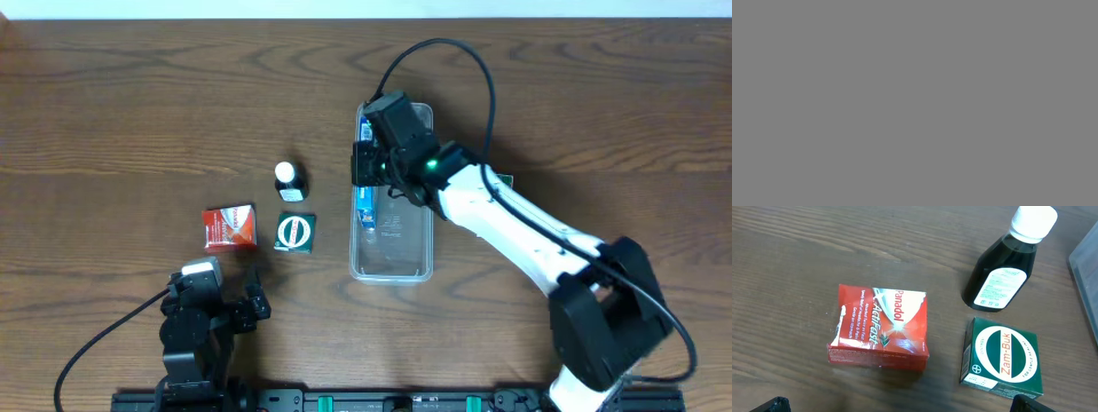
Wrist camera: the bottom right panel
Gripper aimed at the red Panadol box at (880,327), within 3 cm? yes
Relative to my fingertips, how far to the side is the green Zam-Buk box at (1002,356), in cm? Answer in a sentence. I need to move sideways to line up with the green Zam-Buk box at (1002,356), and the move is 9.4 cm right.
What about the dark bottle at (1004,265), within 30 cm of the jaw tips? yes
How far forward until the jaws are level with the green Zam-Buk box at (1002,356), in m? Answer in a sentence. Looking down the gripper's axis, the fingertips are behind the green Zam-Buk box at (1002,356) by 0.099 m.
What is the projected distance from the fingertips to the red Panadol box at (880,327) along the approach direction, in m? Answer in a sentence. Ignoring sideways offset, the red Panadol box at (880,327) is ahead of the fingertips along the gripper's pointing direction by 0.106 m.
